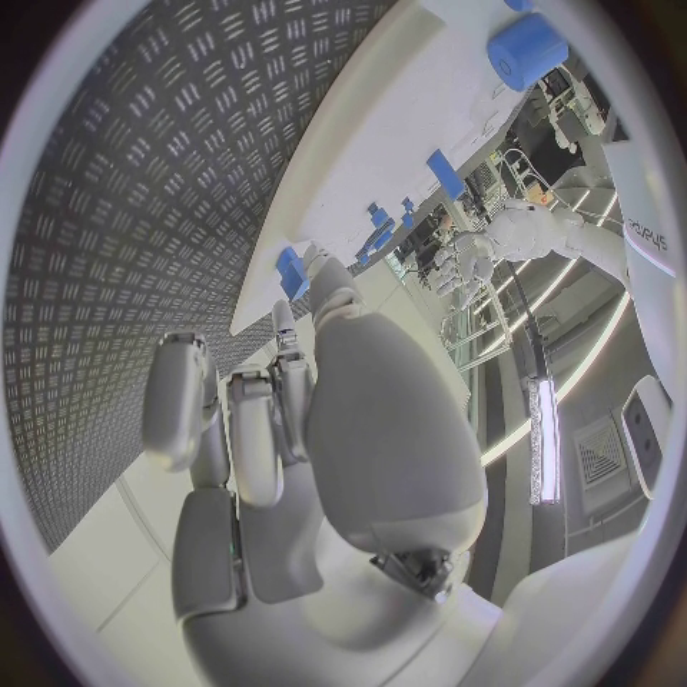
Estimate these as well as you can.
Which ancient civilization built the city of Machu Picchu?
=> Machu Picchu was built by the Inca.
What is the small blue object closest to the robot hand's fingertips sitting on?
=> The white table
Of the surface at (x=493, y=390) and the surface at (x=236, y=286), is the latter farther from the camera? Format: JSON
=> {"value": false}
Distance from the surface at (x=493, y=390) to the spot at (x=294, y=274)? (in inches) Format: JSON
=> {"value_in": 129.3}
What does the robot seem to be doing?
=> The robot hand seems to be reaching for or handling a small blue piece on the table.
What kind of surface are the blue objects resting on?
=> They are on a smooth white tabletop.
